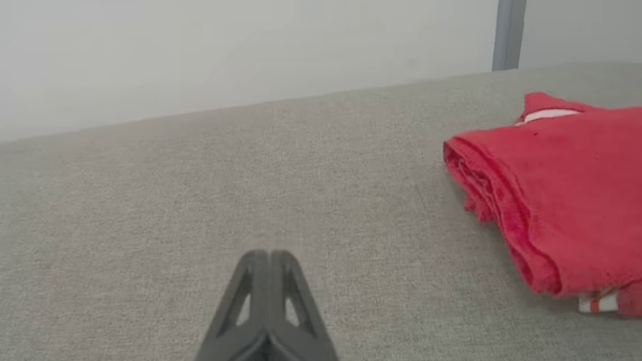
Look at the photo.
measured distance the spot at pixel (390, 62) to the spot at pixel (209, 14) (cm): 24.2
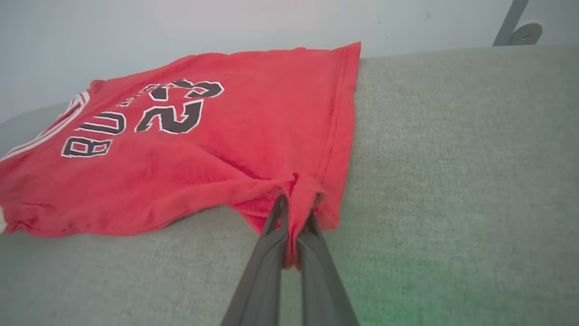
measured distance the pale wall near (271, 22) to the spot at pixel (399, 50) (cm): 21.2
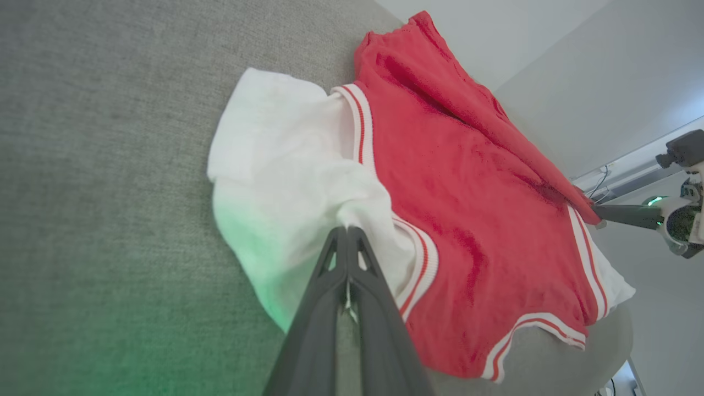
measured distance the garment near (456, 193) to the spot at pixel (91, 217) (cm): 19.2
